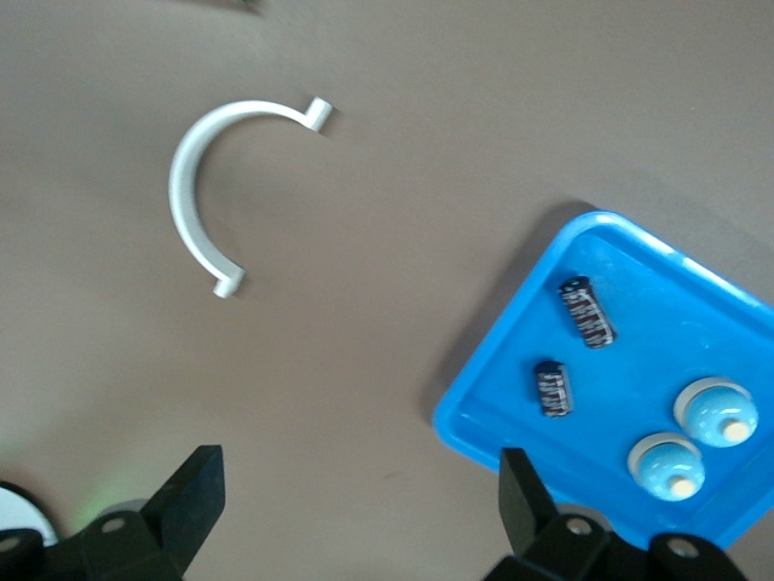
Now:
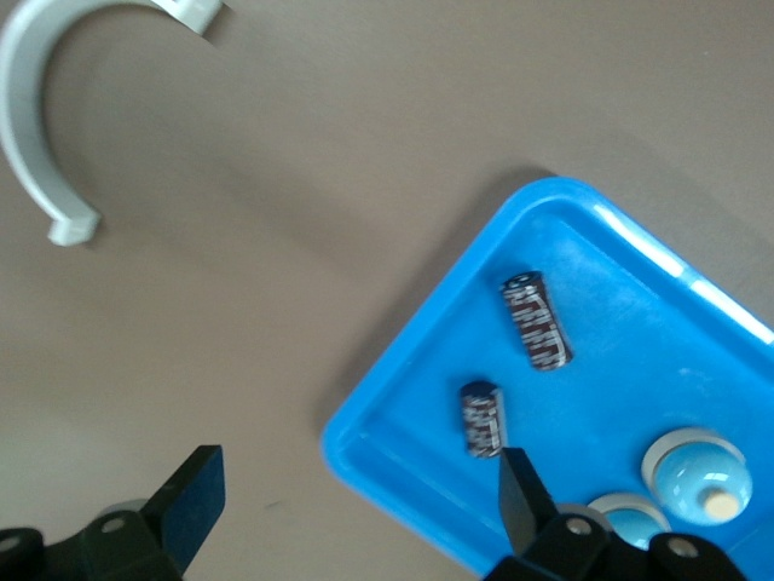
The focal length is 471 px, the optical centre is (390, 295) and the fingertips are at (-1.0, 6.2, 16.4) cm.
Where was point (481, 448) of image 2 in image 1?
[553, 411]
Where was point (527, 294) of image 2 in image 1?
[581, 295]
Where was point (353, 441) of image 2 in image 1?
[456, 418]
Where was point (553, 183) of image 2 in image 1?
[592, 215]
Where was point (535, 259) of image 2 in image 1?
[580, 267]
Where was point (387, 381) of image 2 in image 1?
[483, 370]
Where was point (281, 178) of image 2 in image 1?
[383, 229]
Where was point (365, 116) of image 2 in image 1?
[444, 177]
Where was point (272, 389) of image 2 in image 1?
[386, 387]
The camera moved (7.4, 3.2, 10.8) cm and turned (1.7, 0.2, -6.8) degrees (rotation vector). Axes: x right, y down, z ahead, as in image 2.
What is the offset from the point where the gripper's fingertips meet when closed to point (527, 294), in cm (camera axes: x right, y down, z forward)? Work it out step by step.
Same point in image 1: (581, 295)
Lens distortion: small
With the camera's turn undone = (581, 295) rotated by (-1.7, -0.2, 6.8) degrees = (577, 331)
Shift in x = 577 - 527 = 50 px
Pixels from centre = 577 - 390 = 187 px
Depth = (focal length · move right - pixels from centre · move ahead) / shift = (471 · 7.4 - 187 · 10.8) / 50 = (3485.4 - 2019.6) / 50 = 1465.8 / 50 = 29.3 cm
Right of the camera = (x - centre x) · depth / focal length = (527 - 390) · 29.3 / 471 = 8.5 cm
Down from the camera = (y - centre y) · depth / focal length = (294 - 295) · 29.3 / 471 = -0.1 cm
From the fingertips = (right, down, depth) - fingertips = (8.5, -0.1, 29.3) - (-1.0, 6.2, 16.4) = (9.5, -6.3, 12.9) cm
Between the fingers? no
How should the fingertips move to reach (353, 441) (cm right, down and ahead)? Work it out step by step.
Same point in image 1: (456, 418)
Lens distortion: small
With the camera's turn undone = (456, 418) rotated by (-1.7, -0.2, 6.8) degrees = (439, 440)
Shift in x = 439 - 353 = 86 px
Pixels from centre = 439 - 390 = 49 px
Depth = (focal length · move right - pixels from centre · move ahead) / shift = (471 · 7.4 - 49 · 10.8) / 86 = (3485.4 - 529.2) / 86 = 2956.2 / 86 = 34.4 cm
Right of the camera = (x - centre x) · depth / focal length = (353 - 390) · 34.4 / 471 = -2.7 cm
Down from the camera = (y - centre y) · depth / focal length = (441 - 295) · 34.4 / 471 = 10.7 cm
From the fingertips = (right, down, depth) - fingertips = (-2.7, 10.7, 34.4) - (-1.0, 6.2, 16.4) = (-1.7, 4.5, 18.0) cm
Between the fingers? no
